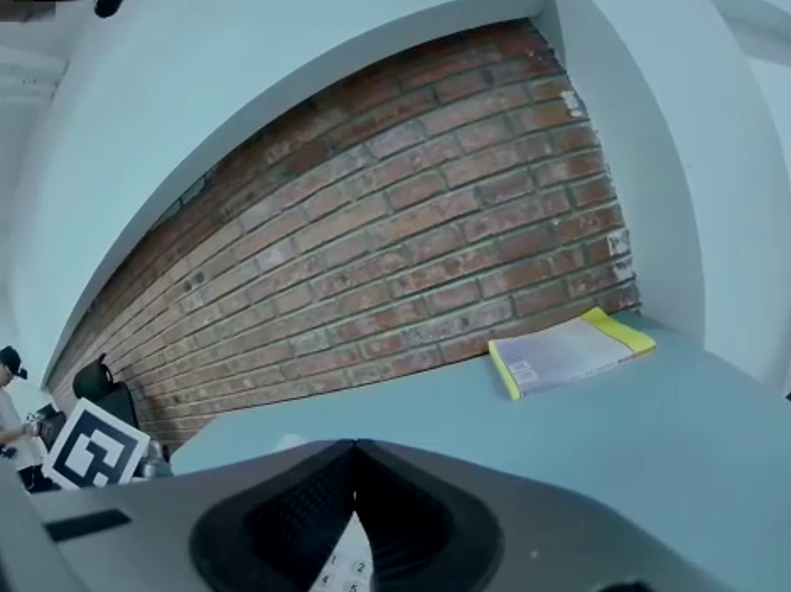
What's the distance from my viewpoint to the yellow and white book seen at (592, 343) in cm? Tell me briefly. The depth of the yellow and white book seen at (592, 343) is 35.2 cm.
